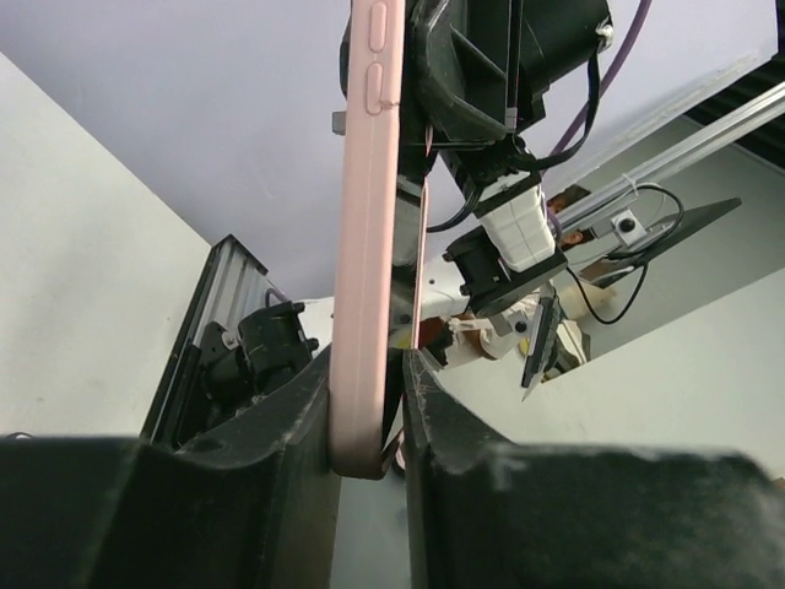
Estimate the straight-line distance from the gripper tips to the phone. I need it in cm. Leave out the unit.
Answer:
4.9
